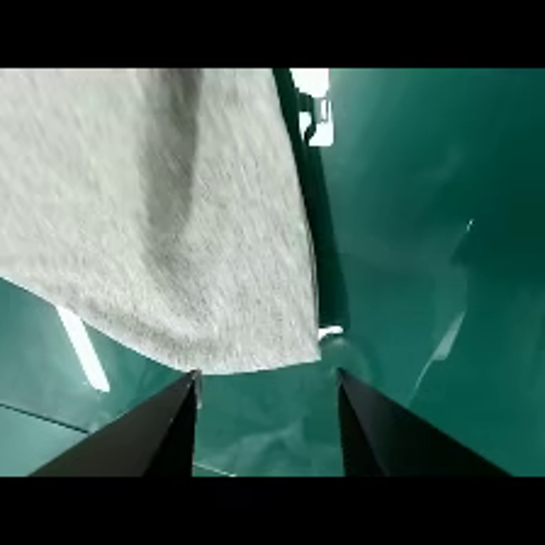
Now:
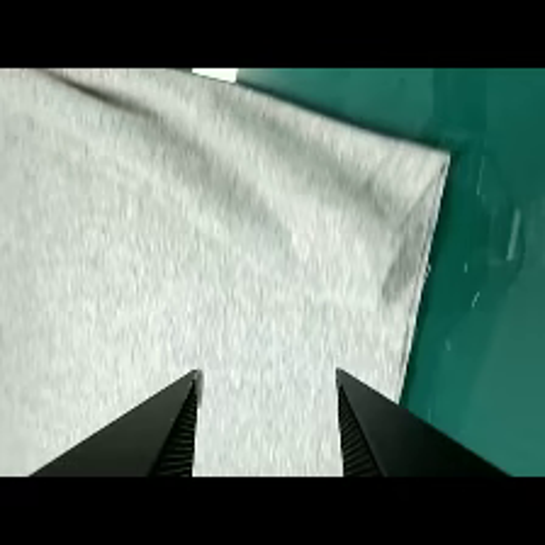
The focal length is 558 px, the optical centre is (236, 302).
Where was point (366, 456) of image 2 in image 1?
on the gripper
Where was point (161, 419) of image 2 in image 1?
on the gripper
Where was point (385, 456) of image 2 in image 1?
on the gripper
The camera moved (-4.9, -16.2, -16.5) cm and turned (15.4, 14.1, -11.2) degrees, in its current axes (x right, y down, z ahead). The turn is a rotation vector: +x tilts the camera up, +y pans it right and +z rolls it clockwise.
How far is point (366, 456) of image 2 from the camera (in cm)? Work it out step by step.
In image 1: it moves with the camera, so can't triangulate
Depth ~ 13.6 cm
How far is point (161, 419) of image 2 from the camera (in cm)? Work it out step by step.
In image 1: it moves with the camera, so can't triangulate
Depth ~ 12.9 cm
